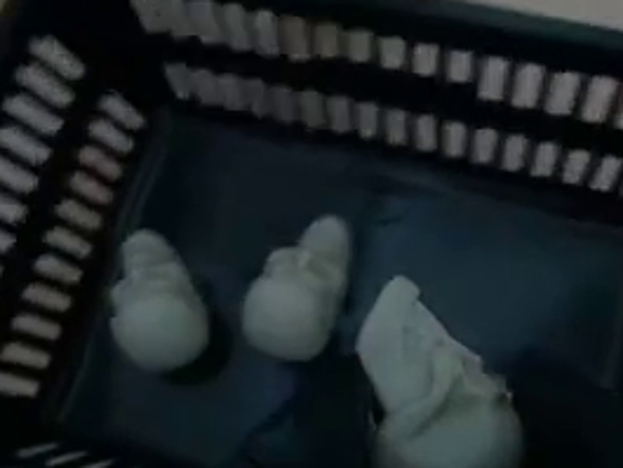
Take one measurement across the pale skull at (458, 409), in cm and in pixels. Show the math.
True size ≈ 1.7 cm
Opposite edges: (384, 415), (513, 406)
Size in the image = sqrt((513 - 384)^2 + (415 - 406)^2) = 129 px
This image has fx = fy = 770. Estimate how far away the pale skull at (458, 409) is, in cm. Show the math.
Distance from the camera = focal length * true size / size in the image = 770 * 1.7 / 129 = 10.1 cm
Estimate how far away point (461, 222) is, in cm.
18.4
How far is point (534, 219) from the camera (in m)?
0.18
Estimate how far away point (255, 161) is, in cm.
19.5
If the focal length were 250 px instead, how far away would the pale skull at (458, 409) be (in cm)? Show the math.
Distance from the camera = focal length * true size / size in the image = 250 * 1.7 / 129 = 3.3 cm
